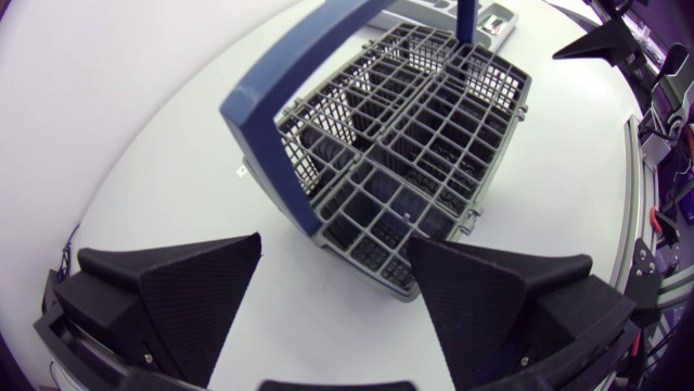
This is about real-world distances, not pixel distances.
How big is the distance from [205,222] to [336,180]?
0.773ft

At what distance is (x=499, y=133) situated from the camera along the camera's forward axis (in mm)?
144

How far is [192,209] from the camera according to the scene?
31.2 cm

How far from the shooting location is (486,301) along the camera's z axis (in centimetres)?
4.9

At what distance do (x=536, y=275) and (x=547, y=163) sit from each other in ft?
1.002

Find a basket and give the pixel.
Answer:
(418,141)

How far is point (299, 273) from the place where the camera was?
243 millimetres

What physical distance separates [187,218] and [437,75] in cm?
35.5

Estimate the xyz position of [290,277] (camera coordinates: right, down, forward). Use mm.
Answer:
(-50, 106, 242)

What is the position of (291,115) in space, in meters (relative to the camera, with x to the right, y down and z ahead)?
(-0.035, -0.048, 0.184)

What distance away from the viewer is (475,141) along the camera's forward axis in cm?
14.7

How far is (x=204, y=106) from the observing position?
0.422 metres

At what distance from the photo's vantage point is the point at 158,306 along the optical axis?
4.1cm

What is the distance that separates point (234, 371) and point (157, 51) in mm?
626

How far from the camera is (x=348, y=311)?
21.5 cm

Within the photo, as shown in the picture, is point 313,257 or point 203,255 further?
point 313,257

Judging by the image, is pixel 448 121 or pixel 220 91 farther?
pixel 220 91

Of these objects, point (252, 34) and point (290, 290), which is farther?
point (252, 34)
